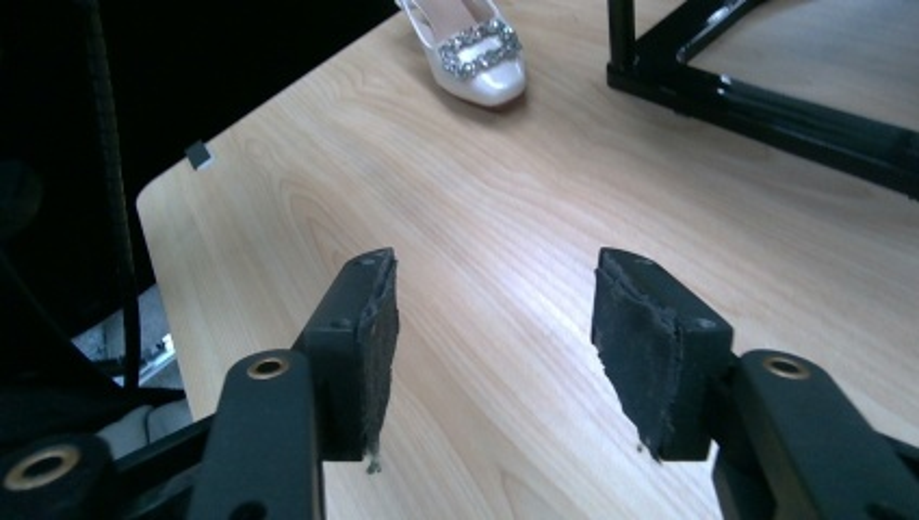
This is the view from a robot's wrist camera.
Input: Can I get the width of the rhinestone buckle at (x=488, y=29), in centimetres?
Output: 5.9 cm
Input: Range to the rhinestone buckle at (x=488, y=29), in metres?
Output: 0.351 m
